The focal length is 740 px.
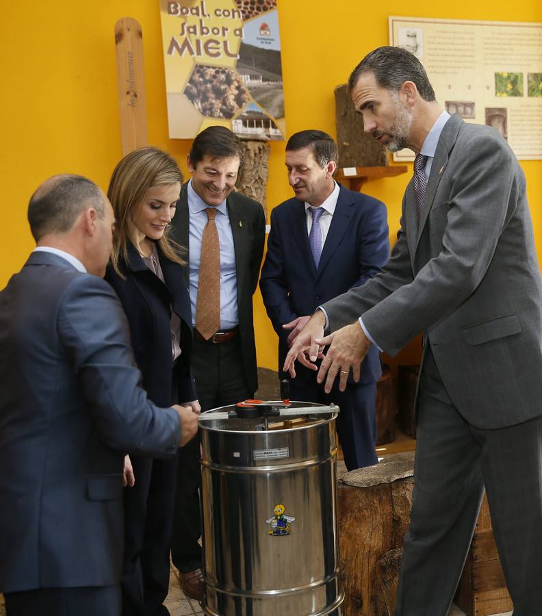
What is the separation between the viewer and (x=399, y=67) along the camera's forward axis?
2.16 m

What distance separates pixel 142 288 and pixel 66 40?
8.71 feet

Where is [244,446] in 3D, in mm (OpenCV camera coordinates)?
(-75, 393, 2090)

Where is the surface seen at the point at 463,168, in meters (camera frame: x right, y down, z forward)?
(0.52, -0.38, 1.99)

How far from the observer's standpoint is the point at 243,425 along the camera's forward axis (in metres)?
2.23

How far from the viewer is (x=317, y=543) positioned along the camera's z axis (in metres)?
2.17

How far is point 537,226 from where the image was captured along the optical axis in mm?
5449

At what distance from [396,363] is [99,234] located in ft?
12.7

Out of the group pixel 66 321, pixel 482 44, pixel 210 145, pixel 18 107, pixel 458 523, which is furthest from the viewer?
pixel 482 44

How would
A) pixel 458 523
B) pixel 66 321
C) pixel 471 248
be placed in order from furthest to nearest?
pixel 458 523
pixel 471 248
pixel 66 321

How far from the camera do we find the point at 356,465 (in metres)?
3.22

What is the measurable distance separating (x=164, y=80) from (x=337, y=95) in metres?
1.11

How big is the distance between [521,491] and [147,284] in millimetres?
1252

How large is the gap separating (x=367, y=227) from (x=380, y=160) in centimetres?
151

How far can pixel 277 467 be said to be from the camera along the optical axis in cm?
208

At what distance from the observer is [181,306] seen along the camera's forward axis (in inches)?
94.8

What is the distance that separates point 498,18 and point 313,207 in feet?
9.23

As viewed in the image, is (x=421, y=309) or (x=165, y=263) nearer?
(x=421, y=309)

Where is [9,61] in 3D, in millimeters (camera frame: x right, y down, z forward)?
(-1500, -1410, 4219)

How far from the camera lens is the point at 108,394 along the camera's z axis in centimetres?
147

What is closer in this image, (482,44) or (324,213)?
(324,213)

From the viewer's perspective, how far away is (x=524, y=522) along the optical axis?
6.71 feet

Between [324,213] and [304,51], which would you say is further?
[304,51]
